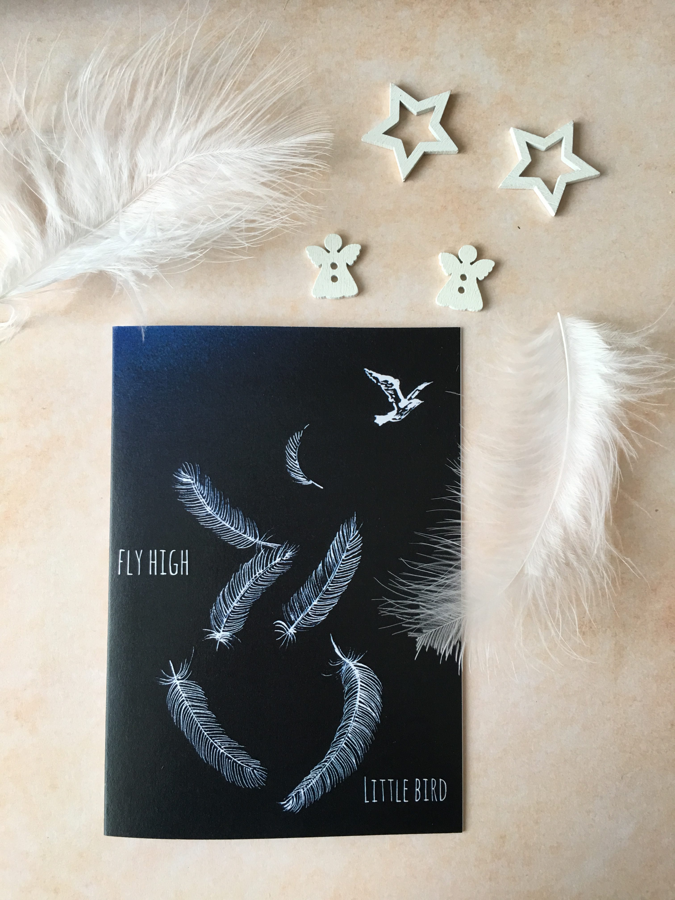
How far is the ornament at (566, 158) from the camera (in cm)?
23.5
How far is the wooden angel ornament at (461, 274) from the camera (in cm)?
23.3
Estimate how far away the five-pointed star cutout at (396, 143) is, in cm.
23.5
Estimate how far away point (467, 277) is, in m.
0.23
